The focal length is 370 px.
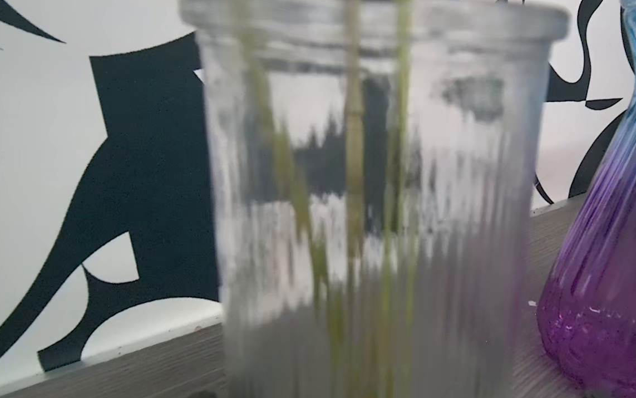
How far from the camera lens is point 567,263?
216 millimetres

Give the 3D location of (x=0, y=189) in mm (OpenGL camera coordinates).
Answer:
(-183, 5, -266)

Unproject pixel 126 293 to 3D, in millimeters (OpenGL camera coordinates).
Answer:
(-136, -65, -309)

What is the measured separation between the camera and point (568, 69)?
0.442 meters

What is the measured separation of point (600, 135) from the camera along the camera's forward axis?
51.2 cm

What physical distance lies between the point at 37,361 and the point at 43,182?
0.390ft

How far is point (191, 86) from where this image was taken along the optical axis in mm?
286

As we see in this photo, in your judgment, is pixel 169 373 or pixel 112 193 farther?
pixel 112 193

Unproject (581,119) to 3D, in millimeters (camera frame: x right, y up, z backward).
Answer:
(389, 110, -485)

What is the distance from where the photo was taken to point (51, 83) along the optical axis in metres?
0.259

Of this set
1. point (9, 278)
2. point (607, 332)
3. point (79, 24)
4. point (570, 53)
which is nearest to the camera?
point (607, 332)

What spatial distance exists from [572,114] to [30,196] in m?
0.584

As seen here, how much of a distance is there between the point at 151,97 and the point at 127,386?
0.572 feet

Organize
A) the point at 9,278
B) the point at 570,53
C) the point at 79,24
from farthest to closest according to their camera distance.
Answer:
1. the point at 570,53
2. the point at 9,278
3. the point at 79,24

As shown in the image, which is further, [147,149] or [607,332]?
[147,149]

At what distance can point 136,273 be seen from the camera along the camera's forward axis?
308 mm

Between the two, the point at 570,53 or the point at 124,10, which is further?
the point at 570,53

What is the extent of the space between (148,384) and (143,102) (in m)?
0.171

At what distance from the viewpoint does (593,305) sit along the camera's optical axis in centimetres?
19.4

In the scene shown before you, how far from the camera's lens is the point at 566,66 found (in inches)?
17.32

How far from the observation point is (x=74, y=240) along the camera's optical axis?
0.287 meters

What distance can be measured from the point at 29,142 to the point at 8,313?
106 millimetres

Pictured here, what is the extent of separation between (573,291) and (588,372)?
0.047 m
